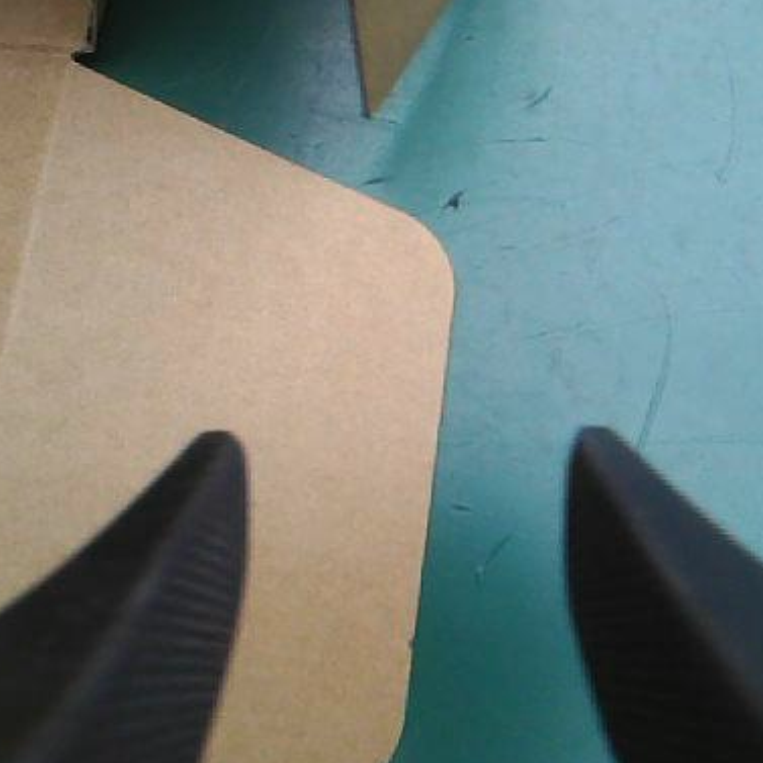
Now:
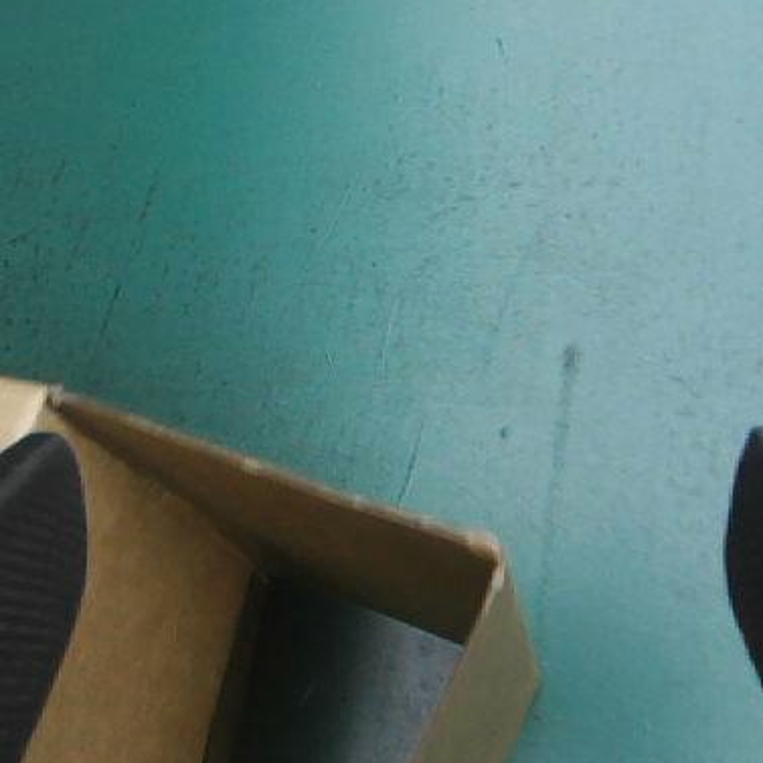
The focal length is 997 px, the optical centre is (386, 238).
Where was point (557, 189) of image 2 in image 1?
out of view
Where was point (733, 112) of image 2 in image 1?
out of view
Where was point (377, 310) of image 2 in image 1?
out of view
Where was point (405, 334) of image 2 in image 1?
out of view
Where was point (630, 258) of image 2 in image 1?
out of view
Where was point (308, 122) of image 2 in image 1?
out of view
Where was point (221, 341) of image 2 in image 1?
out of view
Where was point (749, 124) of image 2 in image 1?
out of view
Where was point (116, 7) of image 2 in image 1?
out of view
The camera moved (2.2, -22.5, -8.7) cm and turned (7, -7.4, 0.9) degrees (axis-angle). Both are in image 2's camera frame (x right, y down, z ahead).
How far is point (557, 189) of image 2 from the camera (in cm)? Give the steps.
Match in image 1: out of view, so can't triangulate
Depth ≈ 41.3 cm
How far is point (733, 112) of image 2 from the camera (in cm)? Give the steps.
Match in image 1: out of view, so can't triangulate
Depth ≈ 41.2 cm
